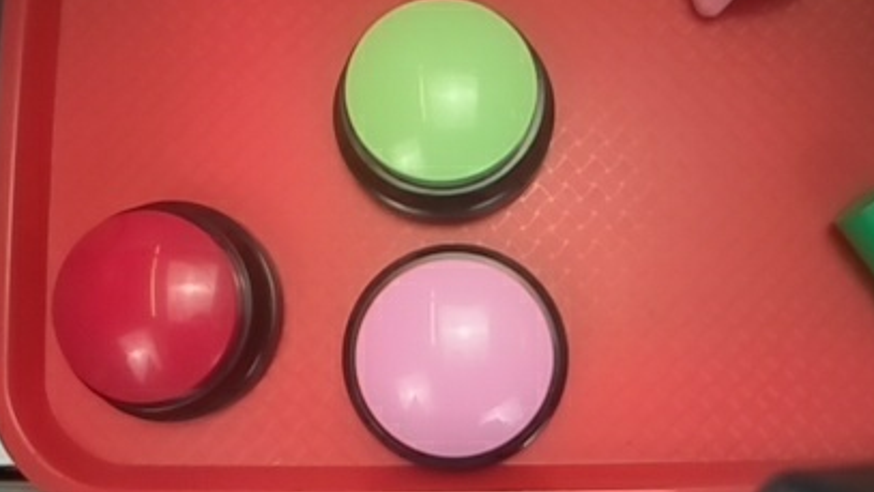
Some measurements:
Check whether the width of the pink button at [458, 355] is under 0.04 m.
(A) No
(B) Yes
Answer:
(A)
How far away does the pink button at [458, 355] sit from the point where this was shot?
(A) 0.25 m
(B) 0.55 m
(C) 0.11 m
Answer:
(A)
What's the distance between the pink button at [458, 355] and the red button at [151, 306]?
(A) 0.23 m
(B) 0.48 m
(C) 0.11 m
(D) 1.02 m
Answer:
(C)
